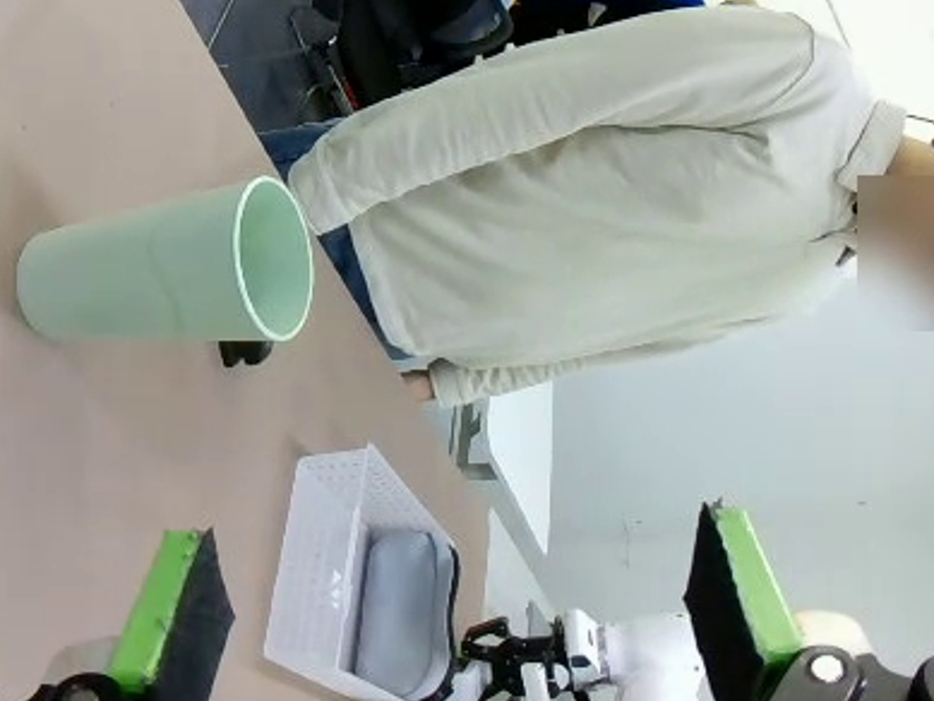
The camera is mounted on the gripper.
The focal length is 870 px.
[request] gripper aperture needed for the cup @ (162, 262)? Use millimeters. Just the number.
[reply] 73
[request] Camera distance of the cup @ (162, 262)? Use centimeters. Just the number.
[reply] 43.1
